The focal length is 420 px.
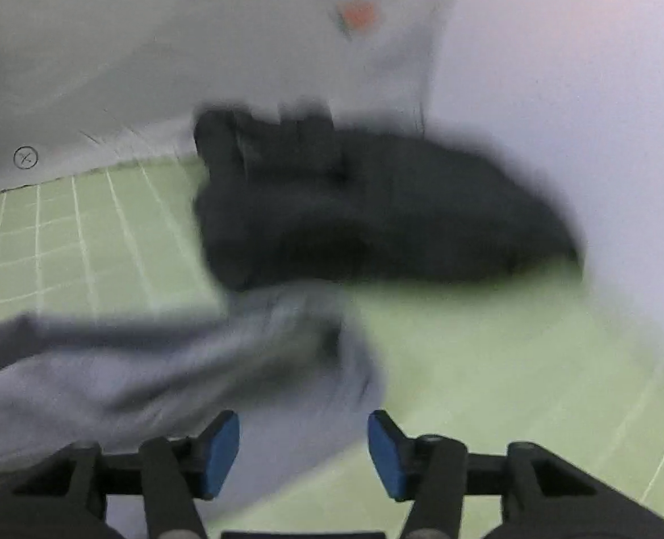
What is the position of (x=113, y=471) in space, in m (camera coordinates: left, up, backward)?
(0.047, -0.042, -0.074)

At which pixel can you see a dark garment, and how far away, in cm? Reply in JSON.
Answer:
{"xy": [355, 210], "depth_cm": 25.5}

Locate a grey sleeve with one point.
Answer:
(162, 370)

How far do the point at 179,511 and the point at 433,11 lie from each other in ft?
1.96

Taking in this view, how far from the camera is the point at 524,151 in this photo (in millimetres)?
448

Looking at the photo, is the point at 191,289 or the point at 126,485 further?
the point at 191,289

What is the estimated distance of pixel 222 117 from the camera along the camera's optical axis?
358 mm

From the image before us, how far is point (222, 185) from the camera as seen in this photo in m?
0.28

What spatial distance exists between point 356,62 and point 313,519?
51.6 centimetres

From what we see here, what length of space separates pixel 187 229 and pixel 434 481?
299 mm

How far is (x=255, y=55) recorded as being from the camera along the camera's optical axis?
44.4 cm

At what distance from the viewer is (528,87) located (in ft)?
1.39

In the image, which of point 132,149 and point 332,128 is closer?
point 332,128

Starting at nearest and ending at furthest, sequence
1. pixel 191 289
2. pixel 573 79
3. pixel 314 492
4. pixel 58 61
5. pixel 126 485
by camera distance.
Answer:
1. pixel 126 485
2. pixel 314 492
3. pixel 191 289
4. pixel 58 61
5. pixel 573 79

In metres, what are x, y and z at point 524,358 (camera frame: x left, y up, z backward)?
(-0.144, -0.063, -0.286)

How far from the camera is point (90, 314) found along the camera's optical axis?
9.11 inches

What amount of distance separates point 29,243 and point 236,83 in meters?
0.30

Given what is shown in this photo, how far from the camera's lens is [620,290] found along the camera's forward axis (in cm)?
37.0

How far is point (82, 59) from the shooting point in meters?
0.33
